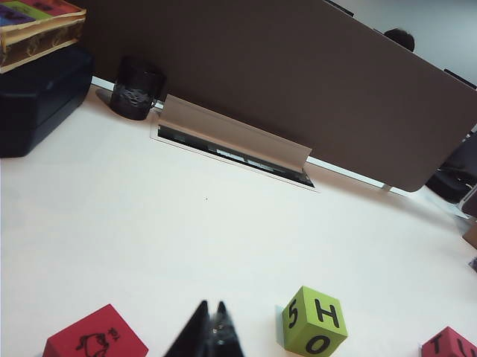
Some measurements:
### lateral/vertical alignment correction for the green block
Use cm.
8.0cm to the right, 22.5cm down

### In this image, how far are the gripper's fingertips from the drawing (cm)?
19.3cm

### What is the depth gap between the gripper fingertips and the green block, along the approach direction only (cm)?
17.6cm

